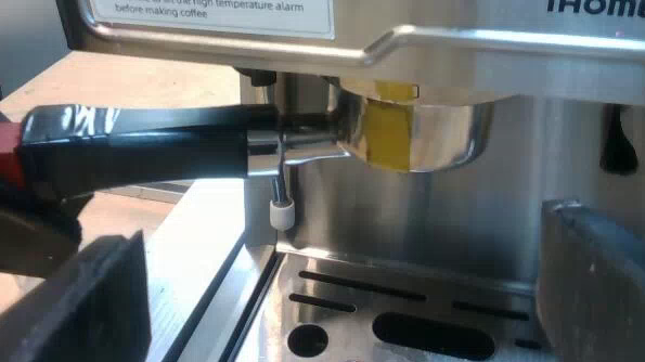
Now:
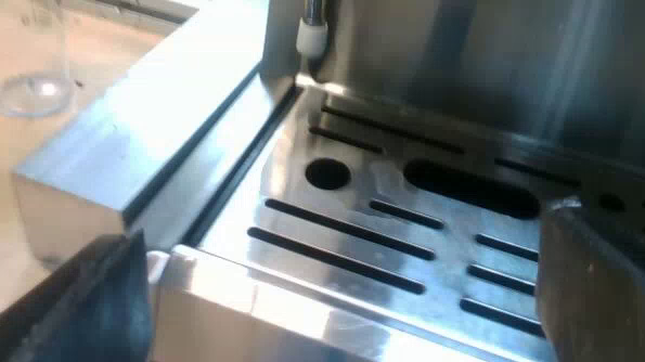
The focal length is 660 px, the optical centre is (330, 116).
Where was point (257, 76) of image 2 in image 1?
[243, 246]
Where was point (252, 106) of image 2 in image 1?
[240, 280]
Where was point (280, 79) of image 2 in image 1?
[263, 247]
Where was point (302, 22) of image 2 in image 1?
[272, 203]
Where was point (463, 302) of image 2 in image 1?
out of view
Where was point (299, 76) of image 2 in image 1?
[279, 244]
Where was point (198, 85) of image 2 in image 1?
[193, 264]
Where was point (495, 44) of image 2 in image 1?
[435, 205]
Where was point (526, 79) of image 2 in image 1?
[466, 230]
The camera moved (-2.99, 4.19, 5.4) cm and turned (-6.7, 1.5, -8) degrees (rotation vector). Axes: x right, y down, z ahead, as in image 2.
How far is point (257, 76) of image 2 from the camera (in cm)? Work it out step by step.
Match in image 1: (243, 246)
Lens distortion: small
Corrected for the turn = (243, 246) rotated by (6.7, -1.5, 8) degrees = (215, 154)
Parallax in y = 154 − 76 = 78 px
Pixels from centre = 154 − 116 = 38 px
Depth = (focal length × move down − pixels from centre × move ahead) ÷ parallax = (660 × 4.19 − 38 × 5.4) ÷ 78 = (2765.4 − 205.2) ÷ 78 = 2560.2 ÷ 78 = 32.8 cm
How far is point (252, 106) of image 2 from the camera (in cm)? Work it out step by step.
Match in image 1: (240, 280)
Lens distortion: small
Corrected for the turn = (240, 280) rotated by (6.7, -1.5, 8) degrees = (208, 186)
Parallax in y = 186 − 106 = 80 px
Pixels from centre = 186 − 116 = 70 px
Depth = (focal length × move down − pixels from centre × move ahead) ÷ parallax = (660 × 4.19 − 70 × 5.4) ÷ 80 = (2765.4 − 378) ÷ 80 = 2387.4 ÷ 80 = 29.8 cm
